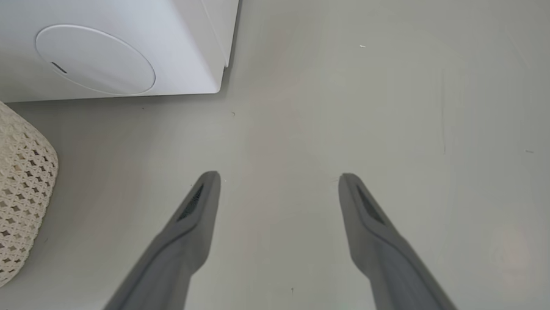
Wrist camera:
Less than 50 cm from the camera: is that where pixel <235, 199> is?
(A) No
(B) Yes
B
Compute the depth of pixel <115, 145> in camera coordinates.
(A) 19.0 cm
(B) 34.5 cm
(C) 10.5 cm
B
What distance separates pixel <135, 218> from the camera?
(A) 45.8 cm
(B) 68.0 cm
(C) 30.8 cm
C
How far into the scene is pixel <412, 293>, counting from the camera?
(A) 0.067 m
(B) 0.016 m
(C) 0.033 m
A
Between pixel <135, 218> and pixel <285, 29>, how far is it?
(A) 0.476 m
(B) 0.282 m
B
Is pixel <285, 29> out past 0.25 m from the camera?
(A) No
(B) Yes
B
